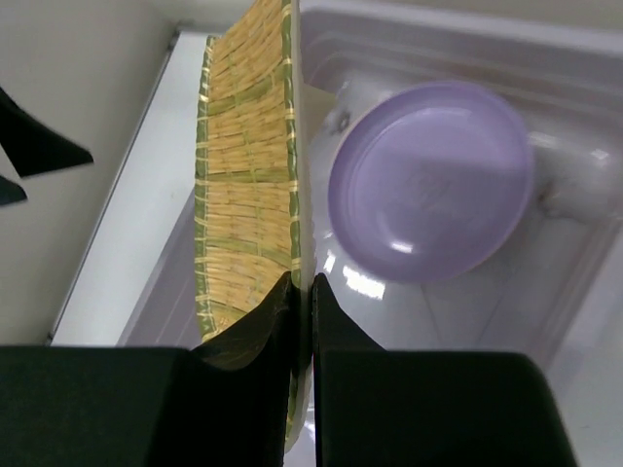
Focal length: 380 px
Rotate the picture 90 degrees clockwise: which edge, bottom or top, is the lavender plate at <433, 180> now closer to?
Options: bottom | top
=> bottom
If the lavender plate at <433, 180> were slid straight up to the top edge of the photo, would it still be in the right half?
Options: no | yes
=> yes
